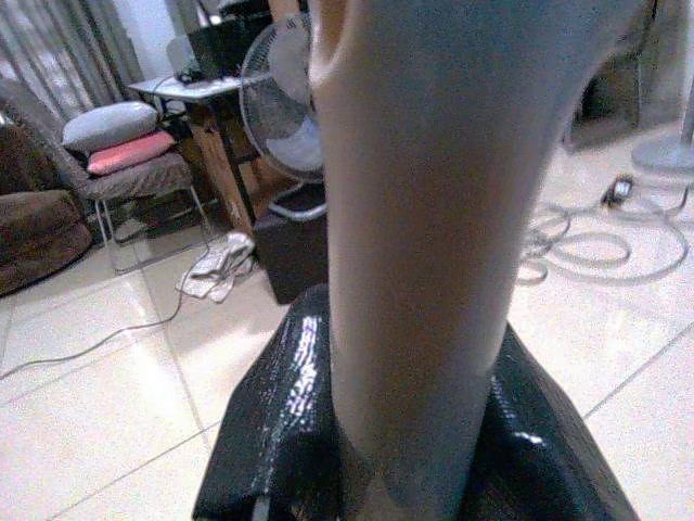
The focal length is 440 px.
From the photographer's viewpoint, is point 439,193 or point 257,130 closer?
point 439,193

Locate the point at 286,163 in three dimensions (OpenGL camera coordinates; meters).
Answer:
(-0.171, 0.262, -1.177)

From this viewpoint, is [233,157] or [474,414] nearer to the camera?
[474,414]

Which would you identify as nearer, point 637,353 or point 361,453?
point 361,453

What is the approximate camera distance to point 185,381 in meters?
1.164

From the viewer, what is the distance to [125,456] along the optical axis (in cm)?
100.2

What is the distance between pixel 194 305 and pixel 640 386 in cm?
124.7

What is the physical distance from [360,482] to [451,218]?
38 mm

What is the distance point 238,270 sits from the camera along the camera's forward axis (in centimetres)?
153.8

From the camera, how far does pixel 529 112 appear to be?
0.046 meters

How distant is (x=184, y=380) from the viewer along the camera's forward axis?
1.168 m

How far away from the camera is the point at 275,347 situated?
75 millimetres

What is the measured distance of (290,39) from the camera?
1.082 metres

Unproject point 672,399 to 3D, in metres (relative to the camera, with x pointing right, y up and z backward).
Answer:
(0.641, -0.275, -0.869)

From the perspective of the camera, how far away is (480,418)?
5.8cm

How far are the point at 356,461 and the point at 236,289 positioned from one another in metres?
1.475

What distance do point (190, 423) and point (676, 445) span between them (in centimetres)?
101.0
